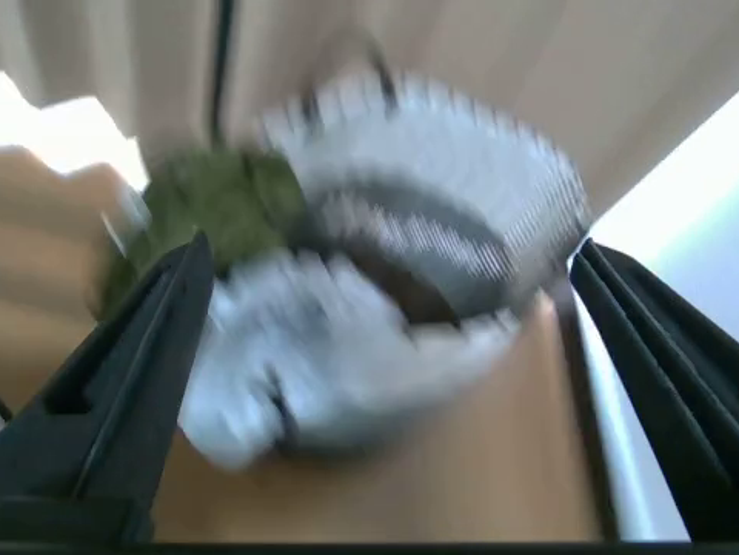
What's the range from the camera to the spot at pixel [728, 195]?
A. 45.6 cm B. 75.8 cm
B
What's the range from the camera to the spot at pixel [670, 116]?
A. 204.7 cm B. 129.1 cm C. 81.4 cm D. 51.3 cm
C
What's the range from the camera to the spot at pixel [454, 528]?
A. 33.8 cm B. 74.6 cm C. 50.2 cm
B
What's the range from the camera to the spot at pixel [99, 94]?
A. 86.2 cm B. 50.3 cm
A
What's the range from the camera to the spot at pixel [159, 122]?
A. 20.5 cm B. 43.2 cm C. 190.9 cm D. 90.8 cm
D
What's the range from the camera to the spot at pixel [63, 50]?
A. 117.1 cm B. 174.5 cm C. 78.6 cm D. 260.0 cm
C
